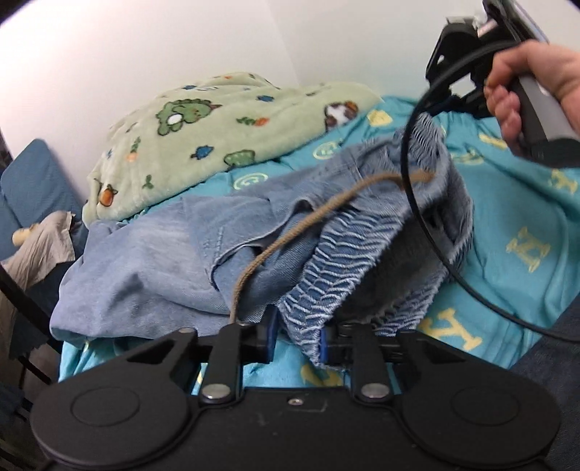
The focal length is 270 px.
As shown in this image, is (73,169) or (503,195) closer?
(503,195)

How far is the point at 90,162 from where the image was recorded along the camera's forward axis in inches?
35.82

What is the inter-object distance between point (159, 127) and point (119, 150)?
0.148m

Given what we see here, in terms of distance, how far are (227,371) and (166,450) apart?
0.032 meters

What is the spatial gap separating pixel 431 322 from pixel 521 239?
145 millimetres

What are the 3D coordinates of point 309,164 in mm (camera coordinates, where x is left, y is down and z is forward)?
(-25, -166, 517)

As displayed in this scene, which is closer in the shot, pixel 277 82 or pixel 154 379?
pixel 154 379

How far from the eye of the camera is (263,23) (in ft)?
3.122

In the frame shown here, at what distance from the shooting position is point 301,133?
57.3 cm

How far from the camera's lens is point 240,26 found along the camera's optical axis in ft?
3.019

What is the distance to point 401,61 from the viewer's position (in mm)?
616

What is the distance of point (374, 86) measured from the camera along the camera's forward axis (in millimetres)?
791

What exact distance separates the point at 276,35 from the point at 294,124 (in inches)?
34.34

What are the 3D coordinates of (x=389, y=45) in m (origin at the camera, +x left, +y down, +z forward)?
(-0.278, -0.612, 0.605)

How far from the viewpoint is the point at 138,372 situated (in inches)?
2.39

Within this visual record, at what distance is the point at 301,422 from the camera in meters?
0.050

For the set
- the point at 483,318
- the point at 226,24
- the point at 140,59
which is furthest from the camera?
the point at 226,24

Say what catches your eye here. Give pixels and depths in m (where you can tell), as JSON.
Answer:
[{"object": "blue cushion", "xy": [33, 181]}, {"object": "light blue denim garment", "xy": [145, 261]}, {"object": "green fleece blanket", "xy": [218, 138], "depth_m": 0.593}, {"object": "ruched elastic waistband", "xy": [326, 261]}, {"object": "black cable", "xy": [428, 236]}, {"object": "tan drawstring", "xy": [290, 236]}]
